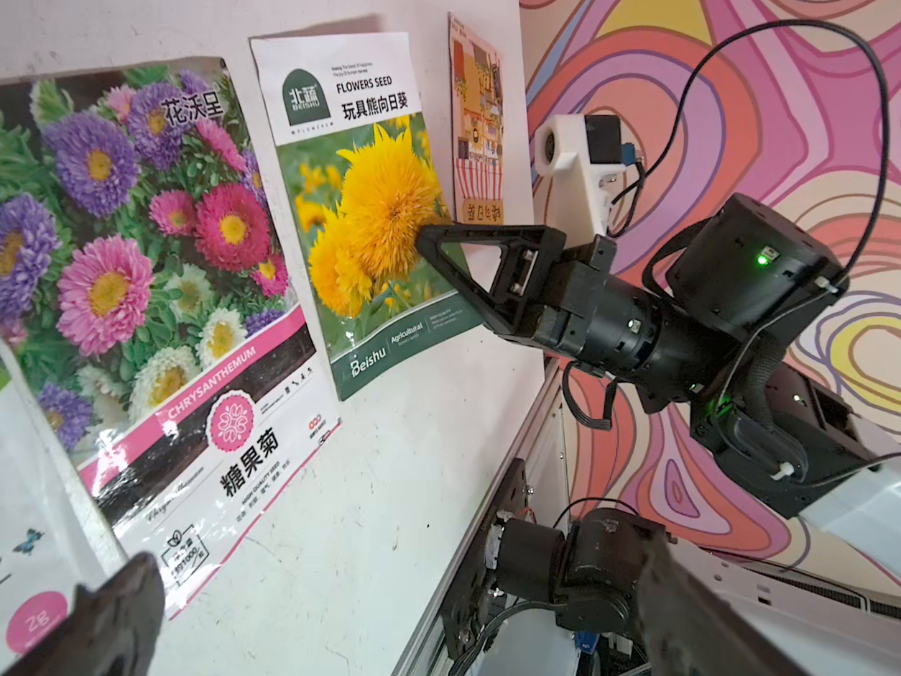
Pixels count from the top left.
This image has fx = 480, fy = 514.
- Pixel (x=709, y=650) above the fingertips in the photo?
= no
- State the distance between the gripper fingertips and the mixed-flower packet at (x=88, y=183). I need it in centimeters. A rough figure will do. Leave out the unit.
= 14
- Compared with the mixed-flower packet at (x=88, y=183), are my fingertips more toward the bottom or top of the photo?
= bottom
